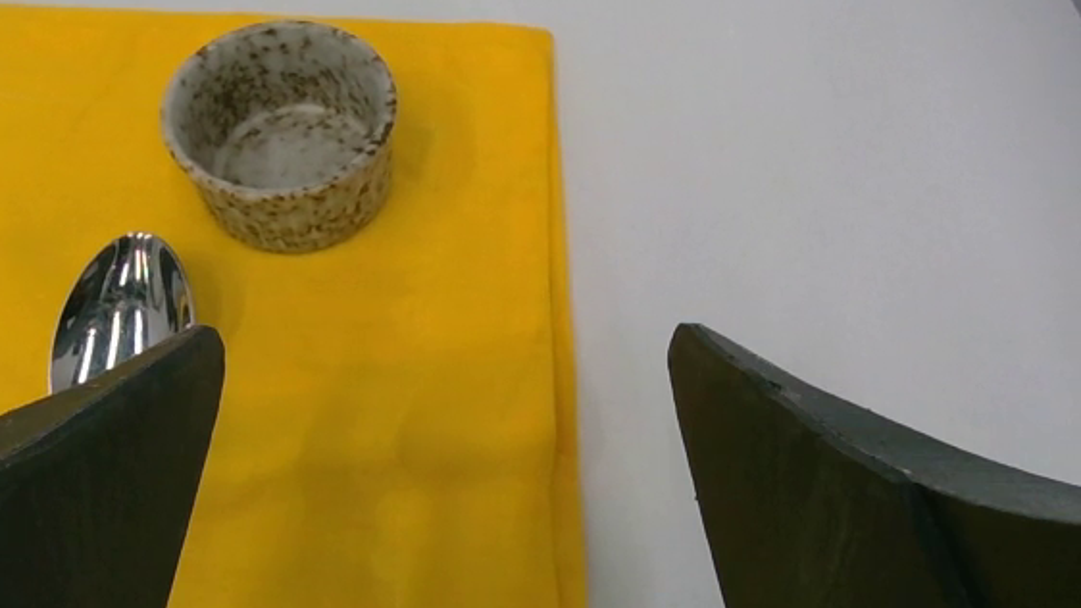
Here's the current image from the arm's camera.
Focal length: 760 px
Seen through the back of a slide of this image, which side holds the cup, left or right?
right
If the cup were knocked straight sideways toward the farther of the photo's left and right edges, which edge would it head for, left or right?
right
